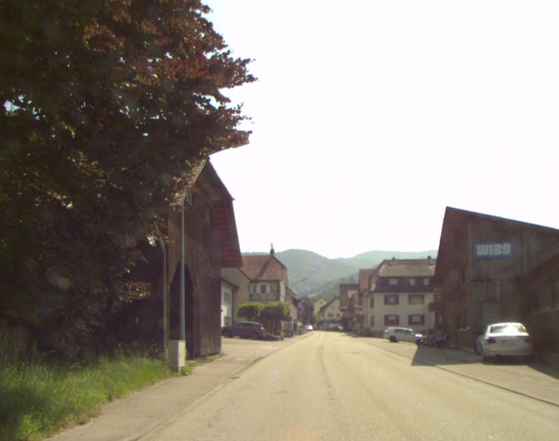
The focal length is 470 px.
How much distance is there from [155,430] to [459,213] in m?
19.2

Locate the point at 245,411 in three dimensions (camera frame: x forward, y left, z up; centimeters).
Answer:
(861, 67, -368)

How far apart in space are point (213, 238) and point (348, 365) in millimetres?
8444

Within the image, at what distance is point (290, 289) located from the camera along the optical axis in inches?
2767

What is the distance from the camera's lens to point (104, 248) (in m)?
5.74

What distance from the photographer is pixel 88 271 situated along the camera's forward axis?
6.24 metres

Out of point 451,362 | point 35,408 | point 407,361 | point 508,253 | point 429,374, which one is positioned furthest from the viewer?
point 508,253

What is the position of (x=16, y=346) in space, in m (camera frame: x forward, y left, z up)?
(14.99, 8.54, -4.09)

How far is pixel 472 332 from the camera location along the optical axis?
70.4 feet

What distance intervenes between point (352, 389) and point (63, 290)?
715cm

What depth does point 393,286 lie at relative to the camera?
68370 millimetres

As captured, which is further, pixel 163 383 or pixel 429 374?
pixel 429 374

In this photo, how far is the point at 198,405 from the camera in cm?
953

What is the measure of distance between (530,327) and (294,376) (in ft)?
42.1

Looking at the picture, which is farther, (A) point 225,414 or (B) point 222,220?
(B) point 222,220

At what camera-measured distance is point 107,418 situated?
771 centimetres

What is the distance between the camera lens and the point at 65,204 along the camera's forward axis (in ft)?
20.8

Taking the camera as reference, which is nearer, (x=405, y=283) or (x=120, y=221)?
(x=120, y=221)

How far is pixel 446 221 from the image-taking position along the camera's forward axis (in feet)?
81.6

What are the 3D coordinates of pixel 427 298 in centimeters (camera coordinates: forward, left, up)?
(6735, -2162, -1142)

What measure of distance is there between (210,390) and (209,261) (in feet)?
31.5

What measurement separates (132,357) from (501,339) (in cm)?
1275

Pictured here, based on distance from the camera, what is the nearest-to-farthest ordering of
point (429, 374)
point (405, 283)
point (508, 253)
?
point (429, 374) → point (508, 253) → point (405, 283)
